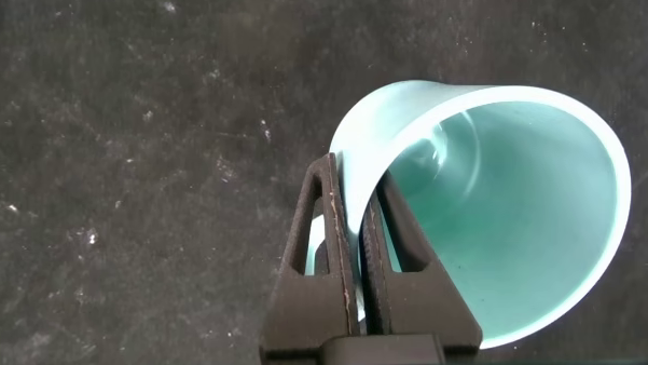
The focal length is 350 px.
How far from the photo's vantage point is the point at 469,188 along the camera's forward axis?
158mm

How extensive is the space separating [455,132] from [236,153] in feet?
0.349

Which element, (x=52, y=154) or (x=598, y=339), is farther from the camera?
(x=598, y=339)

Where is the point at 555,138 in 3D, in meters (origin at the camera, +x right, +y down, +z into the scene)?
(0.073, -0.014, 0.110)

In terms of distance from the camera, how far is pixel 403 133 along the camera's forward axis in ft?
0.284

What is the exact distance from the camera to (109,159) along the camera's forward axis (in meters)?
0.165

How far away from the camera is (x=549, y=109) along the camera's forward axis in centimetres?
9.5

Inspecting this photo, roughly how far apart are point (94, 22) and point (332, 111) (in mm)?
122

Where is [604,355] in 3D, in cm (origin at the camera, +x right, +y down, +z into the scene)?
(18.0, 11.1, 22.8)

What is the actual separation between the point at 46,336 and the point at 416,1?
0.837 ft

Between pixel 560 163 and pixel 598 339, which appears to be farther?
pixel 598 339

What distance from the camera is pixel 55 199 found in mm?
162

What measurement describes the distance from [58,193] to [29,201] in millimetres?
13

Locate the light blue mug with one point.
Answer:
[516, 222]

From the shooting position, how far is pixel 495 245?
0.135 meters

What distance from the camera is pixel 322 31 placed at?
0.588ft

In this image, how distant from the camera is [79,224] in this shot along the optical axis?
0.541 ft

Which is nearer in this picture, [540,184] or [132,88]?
[540,184]
